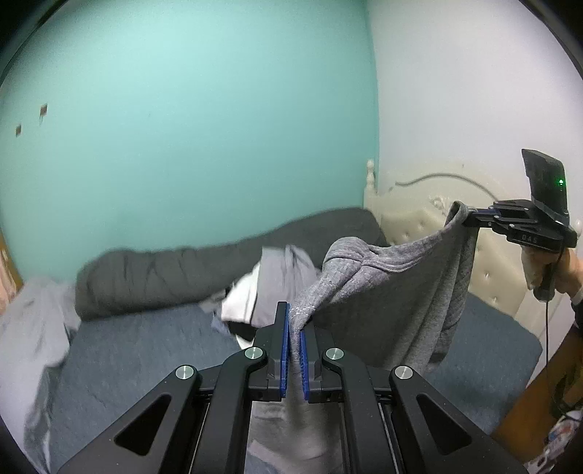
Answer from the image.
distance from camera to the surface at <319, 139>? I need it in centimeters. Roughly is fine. 128 centimeters from the camera.
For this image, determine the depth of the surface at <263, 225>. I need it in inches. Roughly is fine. Close to 54 inches.
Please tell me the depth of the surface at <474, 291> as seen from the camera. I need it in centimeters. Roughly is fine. Roughly 89 centimeters from the viewpoint.
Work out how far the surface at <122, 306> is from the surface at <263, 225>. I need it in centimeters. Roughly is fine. 94 centimeters or so.
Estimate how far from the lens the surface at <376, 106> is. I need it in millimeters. Somewhere near 1332 millimeters.
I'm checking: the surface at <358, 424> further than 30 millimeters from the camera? Yep
